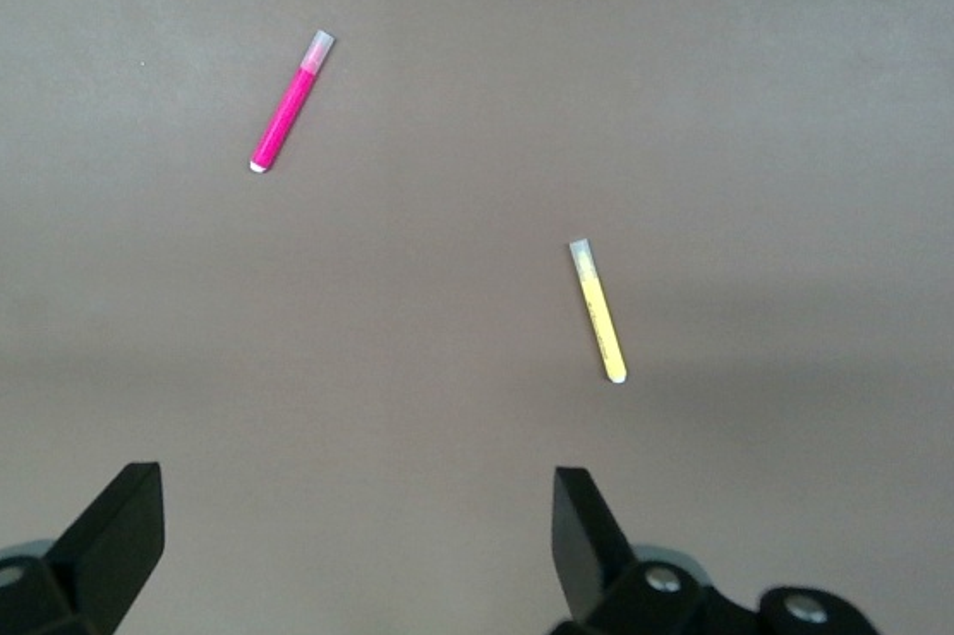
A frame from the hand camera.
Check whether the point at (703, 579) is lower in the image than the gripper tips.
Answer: yes
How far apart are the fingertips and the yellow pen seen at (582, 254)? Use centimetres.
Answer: 44.5cm
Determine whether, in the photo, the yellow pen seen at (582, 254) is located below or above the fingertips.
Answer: above
